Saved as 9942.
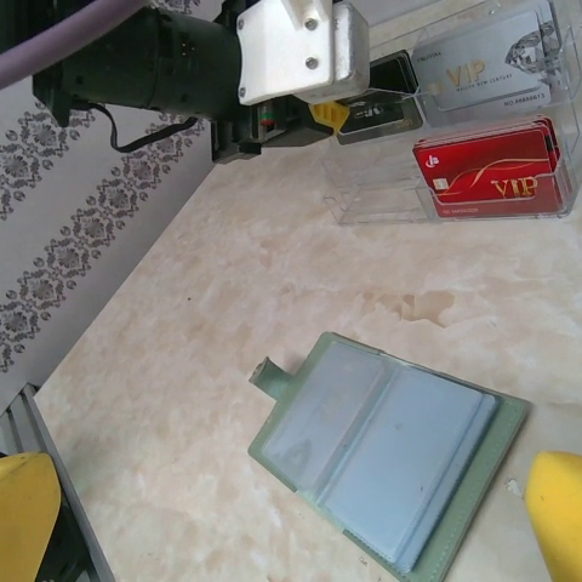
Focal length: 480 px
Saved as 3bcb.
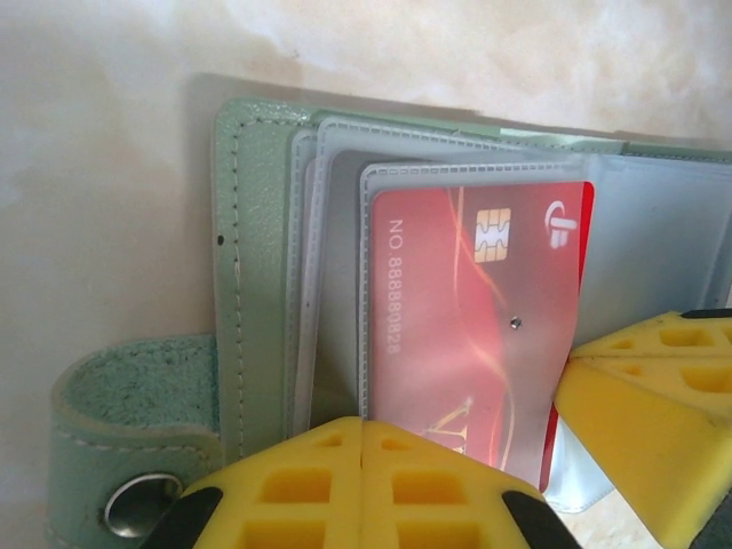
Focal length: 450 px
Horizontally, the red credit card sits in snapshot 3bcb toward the right.
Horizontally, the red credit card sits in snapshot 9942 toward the right.
